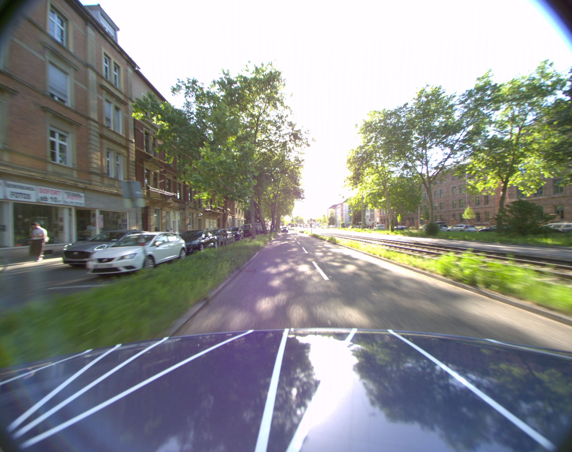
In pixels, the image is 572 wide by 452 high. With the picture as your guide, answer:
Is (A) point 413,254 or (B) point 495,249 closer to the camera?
(A) point 413,254

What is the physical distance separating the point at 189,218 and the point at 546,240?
36.2 m

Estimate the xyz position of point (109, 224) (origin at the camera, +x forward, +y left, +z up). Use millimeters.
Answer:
(17086, 15106, 296)

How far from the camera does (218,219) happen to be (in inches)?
1536

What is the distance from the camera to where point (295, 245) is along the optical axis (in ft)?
59.3

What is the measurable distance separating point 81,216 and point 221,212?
21361mm

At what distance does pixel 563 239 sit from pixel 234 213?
165 feet

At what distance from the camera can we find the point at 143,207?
18894 mm

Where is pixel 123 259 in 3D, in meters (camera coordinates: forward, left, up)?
(6.34, 5.18, -0.98)

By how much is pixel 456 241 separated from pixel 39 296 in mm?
29377

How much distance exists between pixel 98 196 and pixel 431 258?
21171 millimetres

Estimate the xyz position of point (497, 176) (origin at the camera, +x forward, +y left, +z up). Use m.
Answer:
(22.80, -23.85, 5.92)

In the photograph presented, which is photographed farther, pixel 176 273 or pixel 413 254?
pixel 413 254

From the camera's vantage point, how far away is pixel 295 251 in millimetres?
13524

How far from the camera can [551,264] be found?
27.8 feet

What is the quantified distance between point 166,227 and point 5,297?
19.2 m

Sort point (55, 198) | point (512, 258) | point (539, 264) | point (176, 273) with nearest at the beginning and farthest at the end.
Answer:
1. point (176, 273)
2. point (539, 264)
3. point (512, 258)
4. point (55, 198)

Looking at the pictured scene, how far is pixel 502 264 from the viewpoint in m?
8.50

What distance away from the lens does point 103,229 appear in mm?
17073

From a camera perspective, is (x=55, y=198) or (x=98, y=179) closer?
(x=55, y=198)

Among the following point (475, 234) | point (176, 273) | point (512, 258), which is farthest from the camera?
point (475, 234)

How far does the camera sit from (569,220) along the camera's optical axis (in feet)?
92.2

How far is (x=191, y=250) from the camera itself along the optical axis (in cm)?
1103
